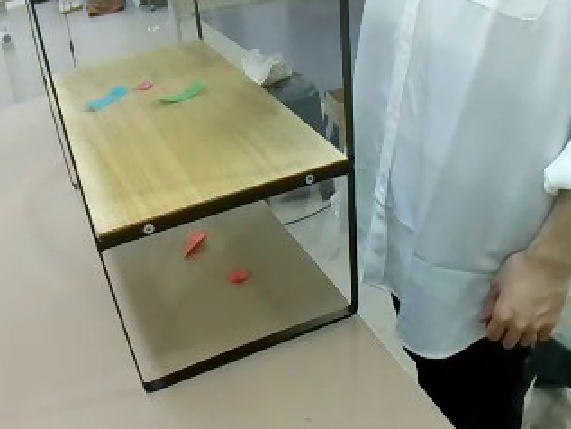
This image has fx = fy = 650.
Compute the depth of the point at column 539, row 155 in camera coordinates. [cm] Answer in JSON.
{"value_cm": 57.9}
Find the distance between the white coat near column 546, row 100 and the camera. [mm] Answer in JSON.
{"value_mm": 549}
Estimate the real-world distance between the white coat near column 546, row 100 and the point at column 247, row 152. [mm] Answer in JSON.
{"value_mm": 271}
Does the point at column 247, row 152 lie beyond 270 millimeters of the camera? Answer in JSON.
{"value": true}
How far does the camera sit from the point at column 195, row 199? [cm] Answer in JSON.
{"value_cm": 47.5}
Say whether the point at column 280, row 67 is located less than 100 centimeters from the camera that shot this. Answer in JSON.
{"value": false}
